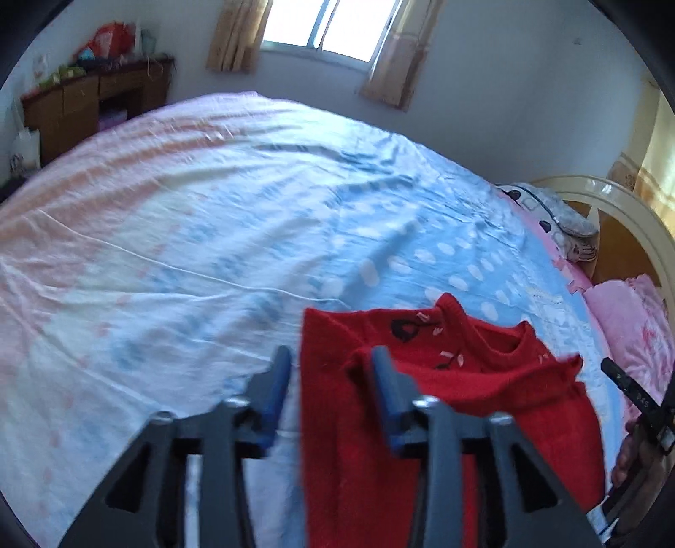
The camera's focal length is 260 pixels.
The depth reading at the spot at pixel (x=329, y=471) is 11 cm.
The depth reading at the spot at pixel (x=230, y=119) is 51 cm.
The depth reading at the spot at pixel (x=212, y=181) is 29 cm.
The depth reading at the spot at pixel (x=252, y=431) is 6 cm.
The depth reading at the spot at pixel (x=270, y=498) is 11 cm.
